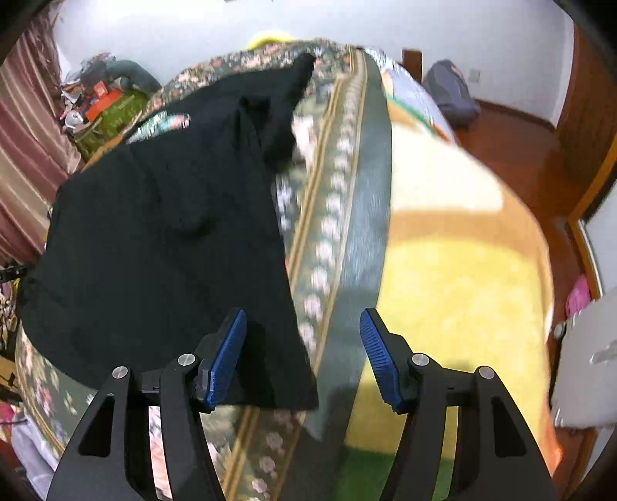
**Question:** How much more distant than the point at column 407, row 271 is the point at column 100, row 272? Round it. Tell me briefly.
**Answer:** Estimated 2 centimeters.

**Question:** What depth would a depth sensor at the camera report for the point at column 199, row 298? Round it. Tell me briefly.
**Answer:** About 15 centimeters.

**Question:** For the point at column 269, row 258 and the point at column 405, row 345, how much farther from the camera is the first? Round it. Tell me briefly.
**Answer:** 8 centimeters farther.

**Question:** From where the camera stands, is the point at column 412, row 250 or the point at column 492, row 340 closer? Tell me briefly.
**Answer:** the point at column 492, row 340

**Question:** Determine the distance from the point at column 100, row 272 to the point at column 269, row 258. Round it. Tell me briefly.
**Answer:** My estimate is 16 centimeters.

